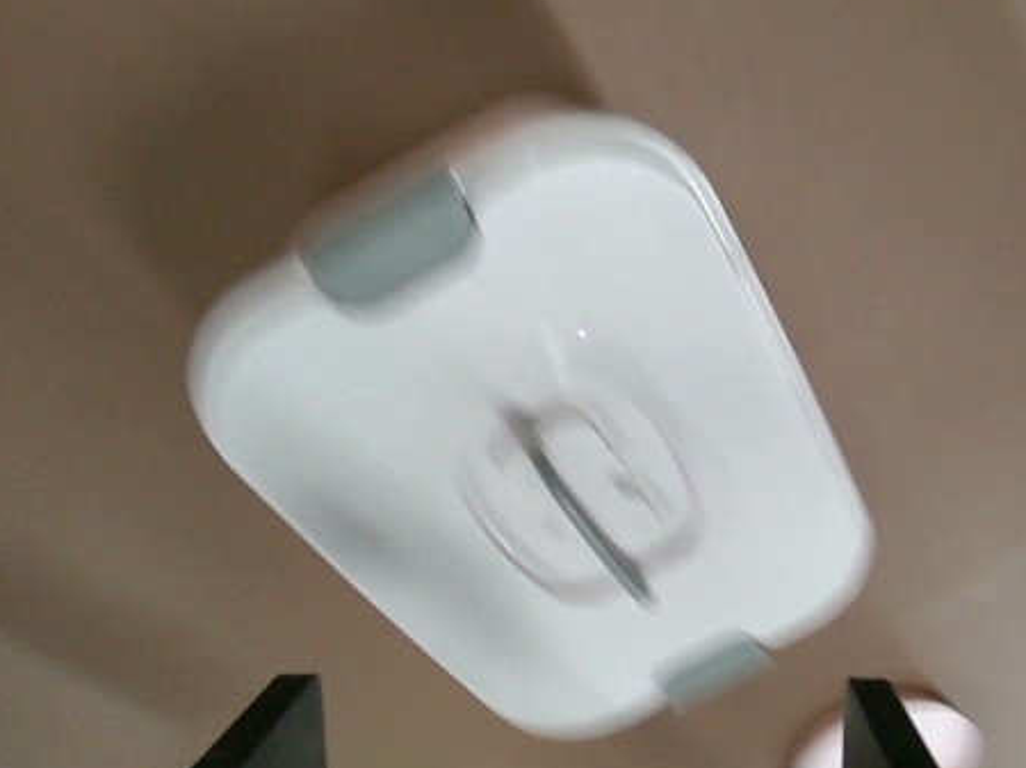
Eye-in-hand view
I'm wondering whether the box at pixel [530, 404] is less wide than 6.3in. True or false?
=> false
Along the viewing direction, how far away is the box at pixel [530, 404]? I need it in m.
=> 0.39m
